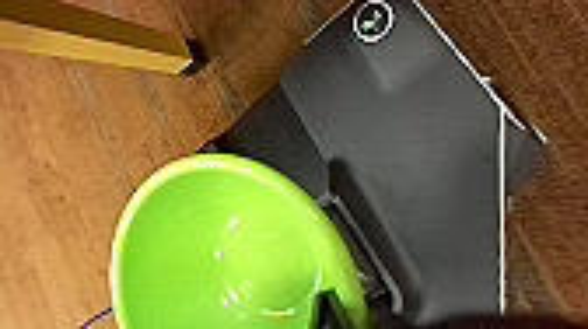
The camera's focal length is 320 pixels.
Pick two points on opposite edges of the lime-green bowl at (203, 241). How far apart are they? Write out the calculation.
Physical size ≈ 10.2 cm
Opposite edges: (113, 241), (341, 241)
Size in the image = 341 - 113 = 228 px
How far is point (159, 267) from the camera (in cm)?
15.2
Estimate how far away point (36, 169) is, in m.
1.586
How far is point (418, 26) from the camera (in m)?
0.398
